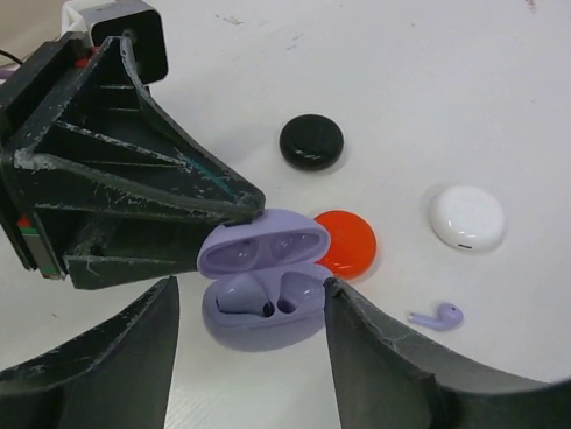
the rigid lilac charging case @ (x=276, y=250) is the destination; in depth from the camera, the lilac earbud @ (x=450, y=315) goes closer
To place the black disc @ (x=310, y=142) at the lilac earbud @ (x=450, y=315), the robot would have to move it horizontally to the right in the image.
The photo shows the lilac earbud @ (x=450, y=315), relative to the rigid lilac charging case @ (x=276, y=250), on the right.
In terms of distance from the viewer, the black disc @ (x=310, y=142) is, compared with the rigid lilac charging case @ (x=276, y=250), farther.
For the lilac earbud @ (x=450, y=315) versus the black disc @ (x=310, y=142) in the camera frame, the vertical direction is down.
